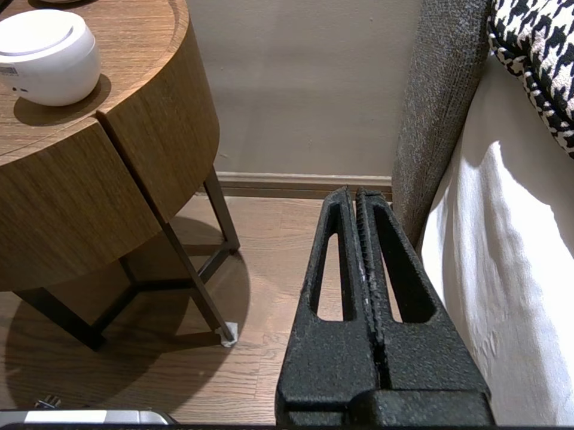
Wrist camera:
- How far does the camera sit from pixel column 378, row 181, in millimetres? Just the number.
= 839
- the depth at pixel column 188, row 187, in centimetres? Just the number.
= 45.9
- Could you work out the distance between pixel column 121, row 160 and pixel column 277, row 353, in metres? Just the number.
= 0.526
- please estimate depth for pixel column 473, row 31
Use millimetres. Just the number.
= 322
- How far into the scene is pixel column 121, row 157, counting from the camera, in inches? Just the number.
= 14.6
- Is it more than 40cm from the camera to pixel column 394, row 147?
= Yes
